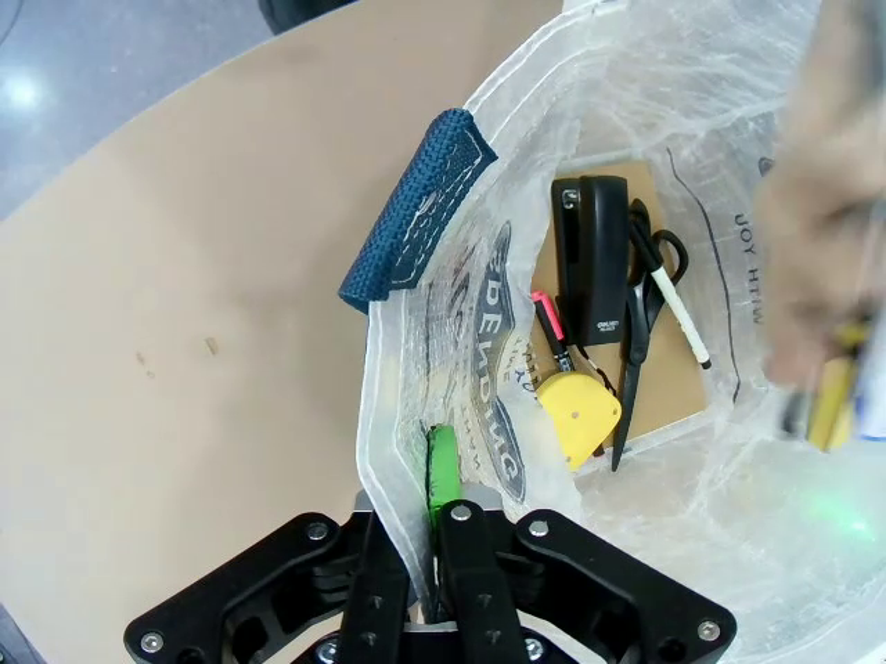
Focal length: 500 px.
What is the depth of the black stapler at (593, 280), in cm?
32.0
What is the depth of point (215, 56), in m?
1.135
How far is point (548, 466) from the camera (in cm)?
27.8
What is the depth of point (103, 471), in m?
0.321
